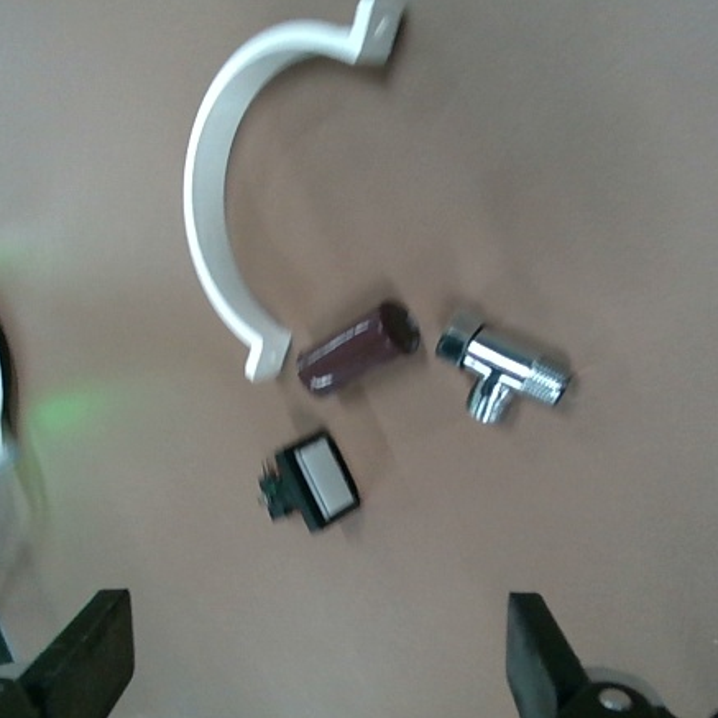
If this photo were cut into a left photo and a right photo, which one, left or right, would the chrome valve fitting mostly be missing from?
Left.
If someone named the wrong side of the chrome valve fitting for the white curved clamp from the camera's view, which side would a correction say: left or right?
Left.
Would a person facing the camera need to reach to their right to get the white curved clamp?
Yes.
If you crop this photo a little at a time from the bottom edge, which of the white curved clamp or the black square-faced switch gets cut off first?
The black square-faced switch.
